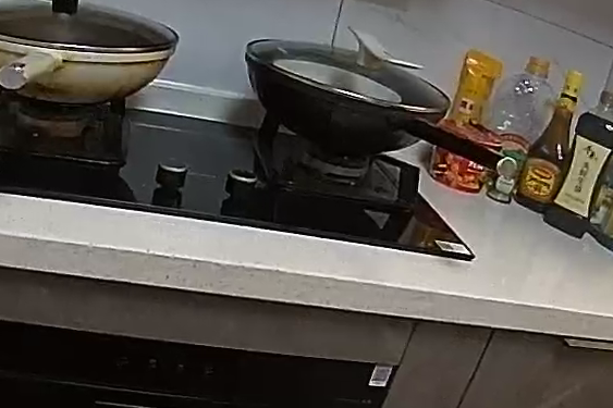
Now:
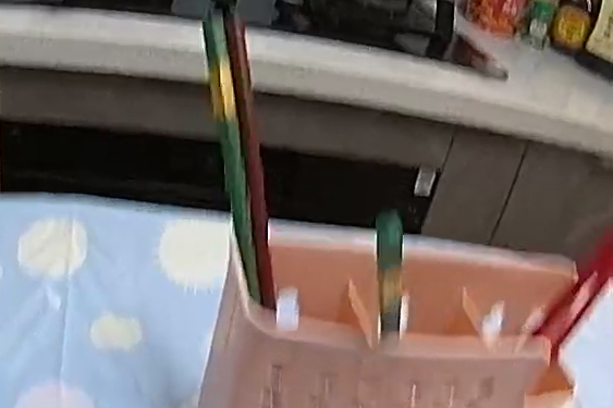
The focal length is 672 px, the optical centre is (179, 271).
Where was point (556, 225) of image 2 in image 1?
[519, 405]
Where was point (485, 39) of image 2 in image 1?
[448, 200]
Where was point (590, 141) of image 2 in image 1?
[558, 325]
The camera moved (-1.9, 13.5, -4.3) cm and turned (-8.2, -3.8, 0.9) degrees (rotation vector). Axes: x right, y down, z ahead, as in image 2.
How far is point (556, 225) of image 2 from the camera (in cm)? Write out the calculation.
Same point in image 1: (519, 405)
Lens distortion: too large to triangulate
Depth ≈ 90.7 cm
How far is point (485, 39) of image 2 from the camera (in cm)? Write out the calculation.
Same point in image 1: (448, 200)
Lens distortion: too large to triangulate
Depth ≈ 106.0 cm
